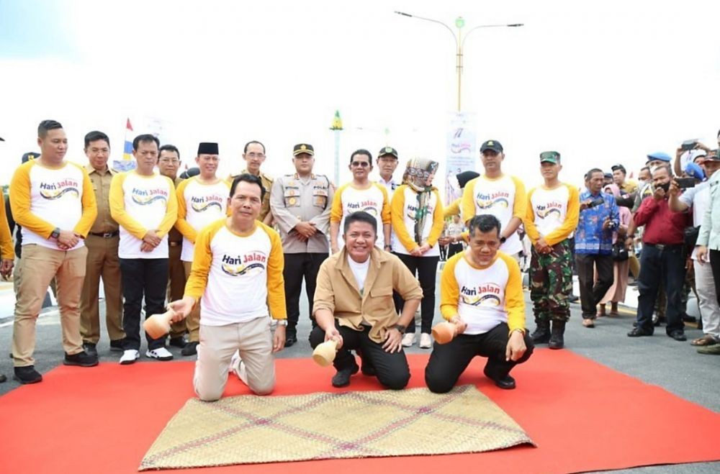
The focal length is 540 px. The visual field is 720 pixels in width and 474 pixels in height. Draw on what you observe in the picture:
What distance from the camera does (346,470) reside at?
218 centimetres

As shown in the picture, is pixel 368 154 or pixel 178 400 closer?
pixel 178 400

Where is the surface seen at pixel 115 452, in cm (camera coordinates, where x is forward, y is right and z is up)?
(236, -107, -95)

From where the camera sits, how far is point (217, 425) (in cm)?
264

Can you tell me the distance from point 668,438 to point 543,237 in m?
2.20

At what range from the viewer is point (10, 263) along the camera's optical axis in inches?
145

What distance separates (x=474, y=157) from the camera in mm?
8391

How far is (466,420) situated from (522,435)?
33 cm

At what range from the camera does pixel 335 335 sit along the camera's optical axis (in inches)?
124

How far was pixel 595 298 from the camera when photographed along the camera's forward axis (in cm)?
562

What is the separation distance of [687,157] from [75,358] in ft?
18.3

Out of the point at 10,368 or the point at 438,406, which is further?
the point at 10,368

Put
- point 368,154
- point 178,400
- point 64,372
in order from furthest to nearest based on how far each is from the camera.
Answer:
1. point 368,154
2. point 64,372
3. point 178,400

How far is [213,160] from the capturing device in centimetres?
435

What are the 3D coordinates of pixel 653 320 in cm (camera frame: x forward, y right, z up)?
(552, 300, -85)

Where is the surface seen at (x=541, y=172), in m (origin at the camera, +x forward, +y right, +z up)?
(4.59, 1.54, 0.55)

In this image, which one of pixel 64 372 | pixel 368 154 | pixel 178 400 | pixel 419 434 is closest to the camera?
pixel 419 434

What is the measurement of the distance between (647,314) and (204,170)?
13.5 feet

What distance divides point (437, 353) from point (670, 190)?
2.74 meters

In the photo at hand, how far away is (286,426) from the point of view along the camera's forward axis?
2.62 meters

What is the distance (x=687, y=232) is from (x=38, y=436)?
4.83 metres

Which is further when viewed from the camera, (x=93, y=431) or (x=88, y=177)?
(x=88, y=177)

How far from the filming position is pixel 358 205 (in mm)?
4430
